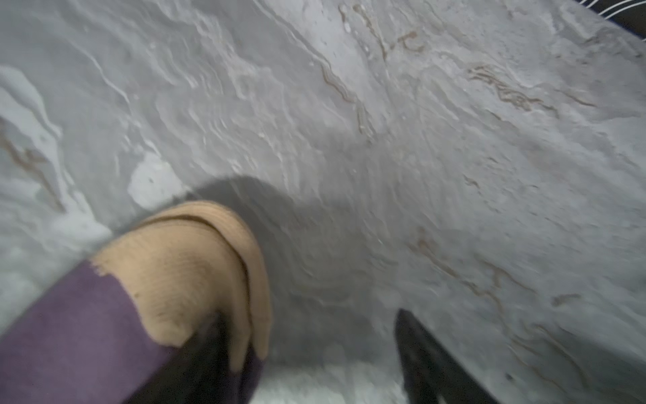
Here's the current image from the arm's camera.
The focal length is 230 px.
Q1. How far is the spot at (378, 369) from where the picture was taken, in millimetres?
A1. 111 mm

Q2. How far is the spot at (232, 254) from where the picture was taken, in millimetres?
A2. 87 mm

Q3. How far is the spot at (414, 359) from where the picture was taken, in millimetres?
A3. 83 mm

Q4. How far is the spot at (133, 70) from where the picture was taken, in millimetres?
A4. 103 mm

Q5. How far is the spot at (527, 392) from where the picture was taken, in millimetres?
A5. 125 mm

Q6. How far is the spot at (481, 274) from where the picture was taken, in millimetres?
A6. 127 mm

